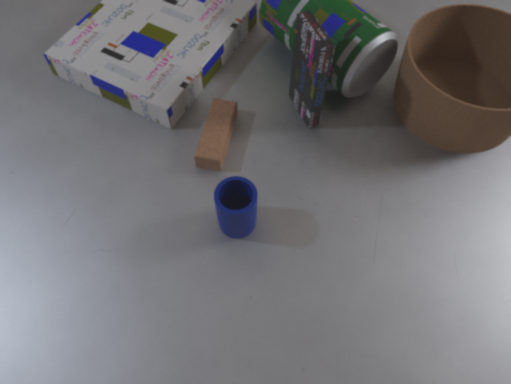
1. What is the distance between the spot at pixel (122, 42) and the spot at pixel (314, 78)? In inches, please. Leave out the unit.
7
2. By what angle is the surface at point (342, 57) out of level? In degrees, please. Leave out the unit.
56
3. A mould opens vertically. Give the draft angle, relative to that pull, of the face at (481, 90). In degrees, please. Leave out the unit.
90
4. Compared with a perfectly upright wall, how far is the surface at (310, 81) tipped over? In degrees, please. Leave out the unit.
0
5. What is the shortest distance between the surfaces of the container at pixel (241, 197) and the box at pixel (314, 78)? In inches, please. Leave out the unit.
4
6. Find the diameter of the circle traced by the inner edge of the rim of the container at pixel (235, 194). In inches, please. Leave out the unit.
1
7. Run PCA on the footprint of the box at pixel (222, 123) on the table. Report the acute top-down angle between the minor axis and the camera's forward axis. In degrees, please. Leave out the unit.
79
